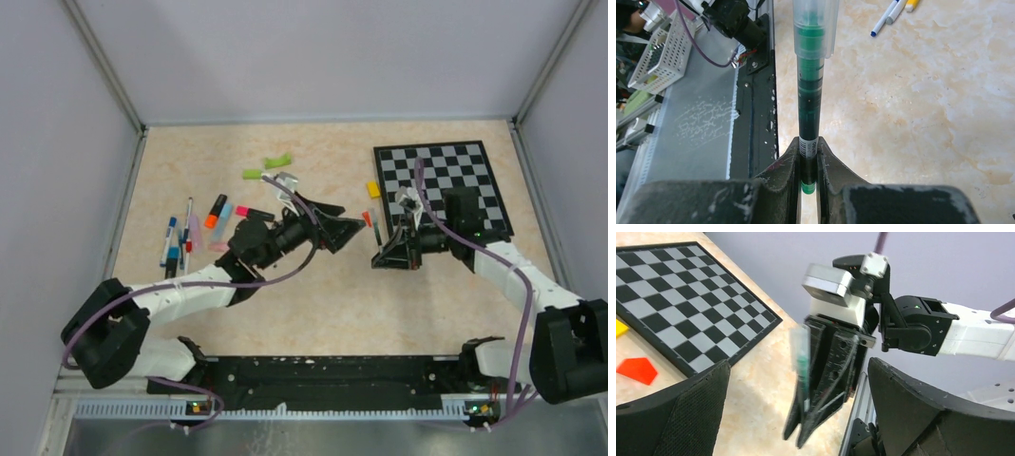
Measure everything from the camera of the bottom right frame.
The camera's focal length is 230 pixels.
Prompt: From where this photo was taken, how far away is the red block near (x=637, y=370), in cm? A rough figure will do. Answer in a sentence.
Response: Along the camera's viewing axis, the red block near (x=637, y=370) is 32 cm out.

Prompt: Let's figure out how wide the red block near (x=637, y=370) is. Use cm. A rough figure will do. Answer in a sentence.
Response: To fit around the red block near (x=637, y=370), the fingers should spread 3 cm.

